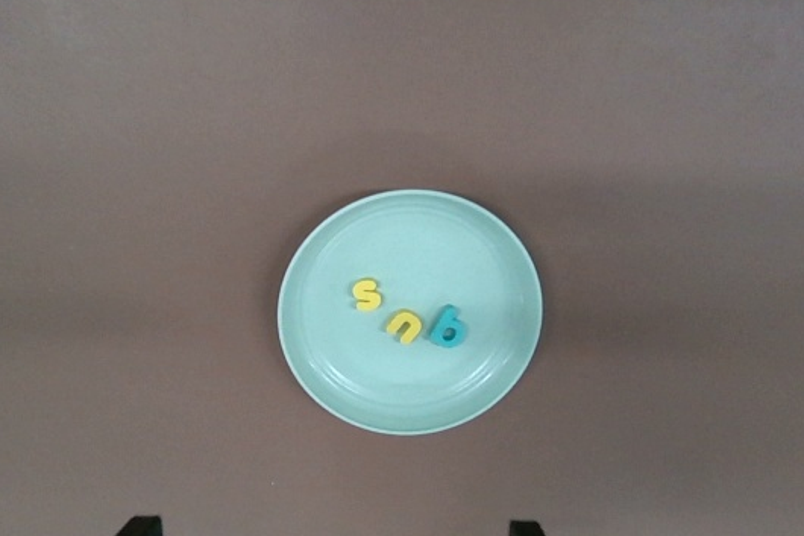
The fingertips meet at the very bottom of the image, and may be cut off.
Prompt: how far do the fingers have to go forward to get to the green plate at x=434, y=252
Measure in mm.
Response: About 290 millimetres.

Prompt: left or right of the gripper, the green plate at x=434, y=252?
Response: Right.

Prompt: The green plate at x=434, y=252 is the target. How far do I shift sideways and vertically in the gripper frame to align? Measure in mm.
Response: Right 55 millimetres, up 77 millimetres.

